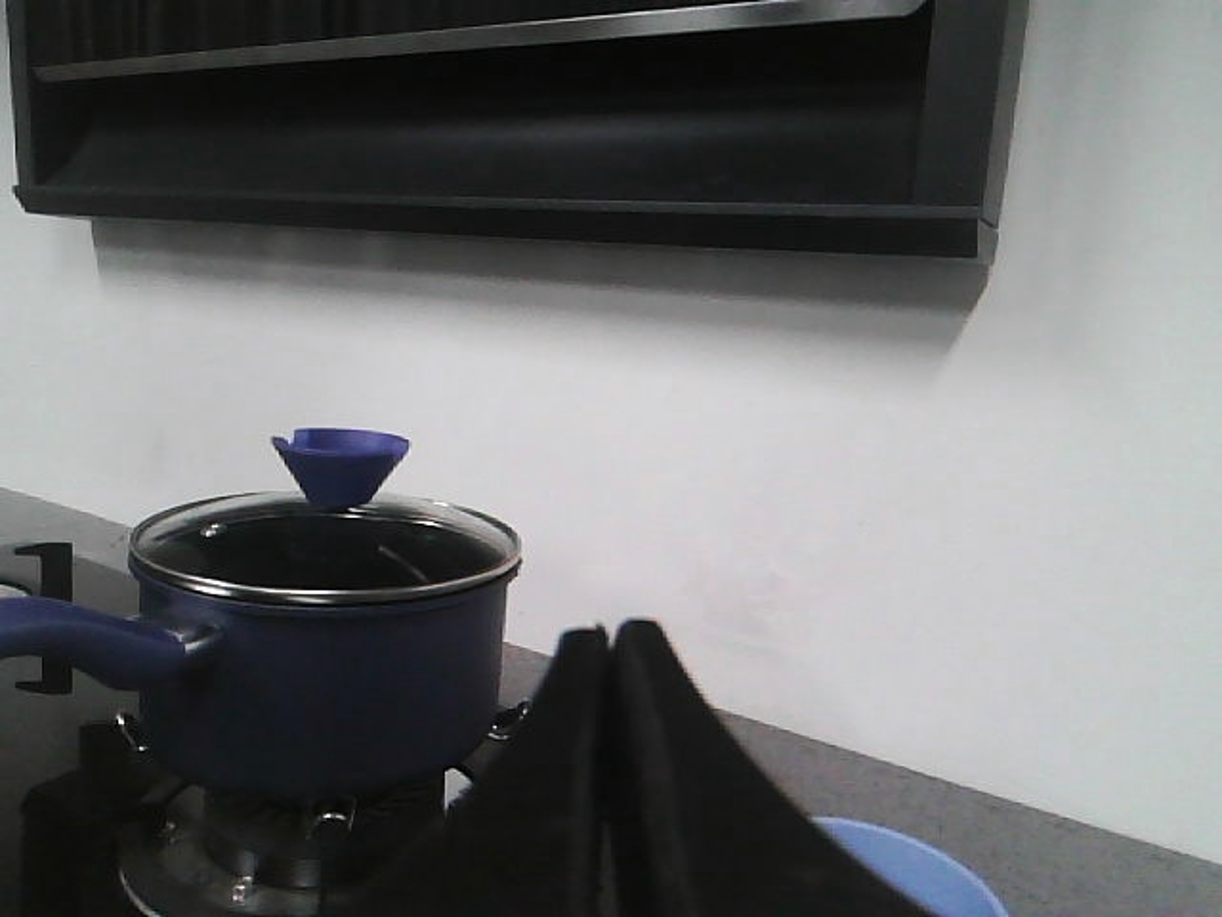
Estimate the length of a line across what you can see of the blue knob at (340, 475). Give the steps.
Physical size ≈ 4.1 cm
Endpoints: (340, 428), (340, 511)
Apparent size = 511 - 428 = 83 px
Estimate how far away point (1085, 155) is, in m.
0.507
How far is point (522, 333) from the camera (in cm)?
70.8
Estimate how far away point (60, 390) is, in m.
1.023
